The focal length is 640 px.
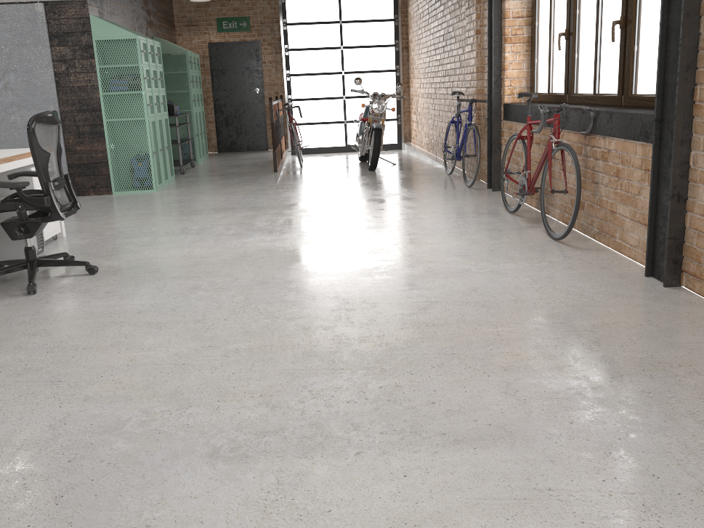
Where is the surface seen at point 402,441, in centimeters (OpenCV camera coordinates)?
(16, 58, 214)

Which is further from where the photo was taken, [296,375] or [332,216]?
[332,216]

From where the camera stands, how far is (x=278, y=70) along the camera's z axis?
40.5ft

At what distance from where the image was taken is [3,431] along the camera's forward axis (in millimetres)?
2333

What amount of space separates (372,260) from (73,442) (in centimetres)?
246

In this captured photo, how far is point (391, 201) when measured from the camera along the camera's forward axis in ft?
21.3

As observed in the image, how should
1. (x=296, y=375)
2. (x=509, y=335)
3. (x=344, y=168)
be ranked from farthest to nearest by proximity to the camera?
(x=344, y=168) → (x=509, y=335) → (x=296, y=375)

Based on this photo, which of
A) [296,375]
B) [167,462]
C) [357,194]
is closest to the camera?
[167,462]

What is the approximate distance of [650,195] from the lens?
359 centimetres

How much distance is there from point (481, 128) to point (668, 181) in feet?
13.5

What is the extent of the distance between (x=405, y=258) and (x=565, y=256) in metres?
1.05

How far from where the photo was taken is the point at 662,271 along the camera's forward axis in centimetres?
360

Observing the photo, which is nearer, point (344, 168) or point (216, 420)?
point (216, 420)

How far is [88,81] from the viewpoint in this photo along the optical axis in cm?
746

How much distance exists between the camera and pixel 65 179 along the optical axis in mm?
4343

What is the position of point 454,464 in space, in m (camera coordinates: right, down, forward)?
(0.31, 0.61, 2.00)

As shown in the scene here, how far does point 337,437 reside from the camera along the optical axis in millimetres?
2187

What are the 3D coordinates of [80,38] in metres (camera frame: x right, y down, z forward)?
(-3.13, -2.61, 7.33)

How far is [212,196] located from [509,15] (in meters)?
3.73

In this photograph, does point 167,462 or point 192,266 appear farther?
point 192,266

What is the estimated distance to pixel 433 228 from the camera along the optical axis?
5208 millimetres

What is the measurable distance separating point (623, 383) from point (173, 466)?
166 centimetres

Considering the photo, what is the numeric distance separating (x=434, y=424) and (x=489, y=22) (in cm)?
538
